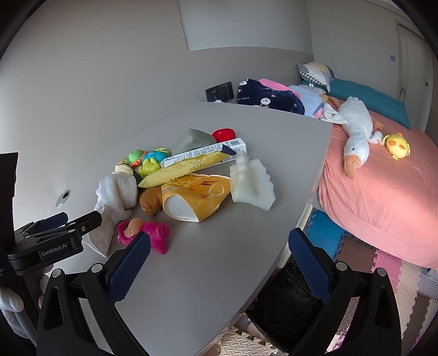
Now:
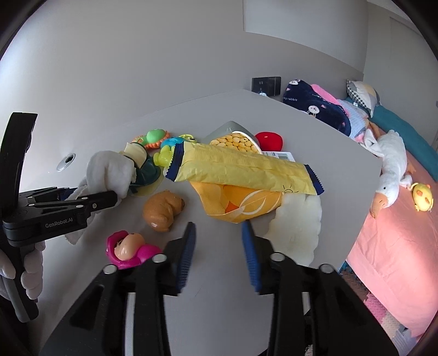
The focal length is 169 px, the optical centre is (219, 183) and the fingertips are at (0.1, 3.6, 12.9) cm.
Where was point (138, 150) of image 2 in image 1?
[127, 168]
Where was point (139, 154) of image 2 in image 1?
[128, 171]
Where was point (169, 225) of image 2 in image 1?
[153, 211]
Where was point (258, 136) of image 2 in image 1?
[214, 134]
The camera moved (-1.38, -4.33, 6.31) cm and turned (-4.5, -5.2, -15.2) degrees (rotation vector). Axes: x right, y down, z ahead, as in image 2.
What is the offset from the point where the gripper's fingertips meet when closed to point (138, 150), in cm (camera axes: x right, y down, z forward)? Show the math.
In image 1: (127, 168)
Lens distortion: too large to triangulate
Depth by eye: about 20.8 cm
Right of the camera: about -10.9 cm
Down from the camera: about -4.5 cm
From the fingertips = (right, down, depth) - fingertips = (-10.9, -4.5, 20.8) - (0.1, 3.6, 12.9) = (-11.0, -8.1, 7.9) cm
Between the fingers? no
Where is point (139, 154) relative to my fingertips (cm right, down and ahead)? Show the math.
In image 1: (128, 171)
Lens distortion: too large to triangulate
Depth by eye: about 20.7 cm
Right of the camera: about -10.8 cm
Down from the camera: about -4.0 cm
From the fingertips = (right, down, depth) - fingertips = (-10.8, -4.0, 20.7) - (0.1, 3.6, 12.9) = (-10.9, -7.6, 7.8) cm
Between the fingers? no
